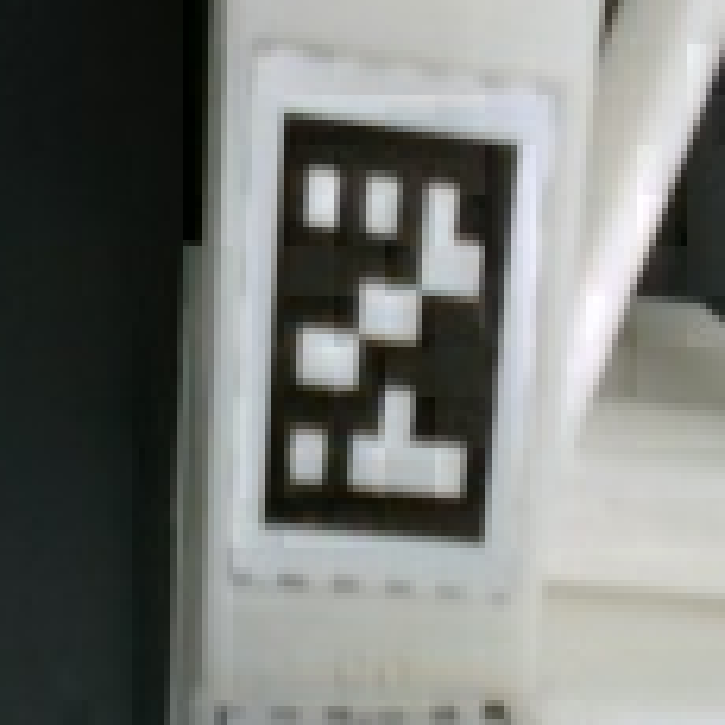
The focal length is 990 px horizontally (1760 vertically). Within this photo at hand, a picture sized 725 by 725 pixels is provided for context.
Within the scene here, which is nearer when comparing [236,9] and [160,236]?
[236,9]

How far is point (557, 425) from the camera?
0.283 feet

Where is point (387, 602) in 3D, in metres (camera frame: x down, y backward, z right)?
(0.012, -0.086, 0.002)

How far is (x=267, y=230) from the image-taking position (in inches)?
3.12

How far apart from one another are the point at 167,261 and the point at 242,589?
0.102m

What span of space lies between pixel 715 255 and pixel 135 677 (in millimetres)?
121

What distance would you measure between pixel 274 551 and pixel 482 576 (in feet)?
0.060

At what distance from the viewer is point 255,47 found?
0.077m

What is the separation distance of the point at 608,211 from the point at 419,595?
0.026m

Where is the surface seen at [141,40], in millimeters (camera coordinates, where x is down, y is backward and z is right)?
(-32, -173, -38)

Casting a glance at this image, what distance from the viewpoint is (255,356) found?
8.1 centimetres

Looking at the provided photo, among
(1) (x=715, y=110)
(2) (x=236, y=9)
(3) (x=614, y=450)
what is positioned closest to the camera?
(2) (x=236, y=9)

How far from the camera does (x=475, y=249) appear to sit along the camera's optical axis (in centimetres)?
8.2

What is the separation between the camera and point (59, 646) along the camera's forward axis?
18.6 cm

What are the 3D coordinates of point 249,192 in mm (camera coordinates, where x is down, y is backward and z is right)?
(-8, -78, -9)

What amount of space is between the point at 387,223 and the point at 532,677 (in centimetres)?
2.7

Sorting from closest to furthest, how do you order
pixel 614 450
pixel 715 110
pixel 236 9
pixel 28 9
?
pixel 236 9 < pixel 614 450 < pixel 28 9 < pixel 715 110

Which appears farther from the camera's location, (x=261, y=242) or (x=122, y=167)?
(x=122, y=167)

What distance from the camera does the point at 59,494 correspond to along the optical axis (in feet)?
0.596

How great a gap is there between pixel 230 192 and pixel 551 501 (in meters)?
0.032

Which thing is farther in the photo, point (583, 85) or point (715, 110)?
point (715, 110)

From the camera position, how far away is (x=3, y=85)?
16.9cm

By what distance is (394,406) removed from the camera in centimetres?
8.3
